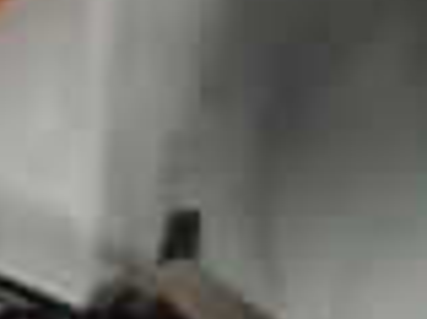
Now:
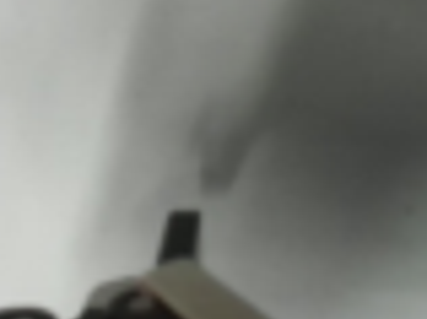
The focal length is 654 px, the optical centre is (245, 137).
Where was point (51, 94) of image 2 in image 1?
[402, 199]
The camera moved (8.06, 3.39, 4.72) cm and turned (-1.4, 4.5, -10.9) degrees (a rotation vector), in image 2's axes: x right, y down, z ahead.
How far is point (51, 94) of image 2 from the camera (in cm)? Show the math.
In image 1: (402, 199)
Lens distortion: small
Corrected for the turn = (402, 199) rotated by (1.4, -4.5, 10.9) degrees = (336, 205)
Shift in x = 336 - 51 = 285 px
Pixels from centre = 336 - 245 = 91 px
Depth = (focal length · move right - pixels from centre · move ahead) / shift = (654 · 8.06 - 91 · 4.72) / 285 = (5271.24 - 429.52) / 285 = 4841.72 / 285 = 17.0 cm
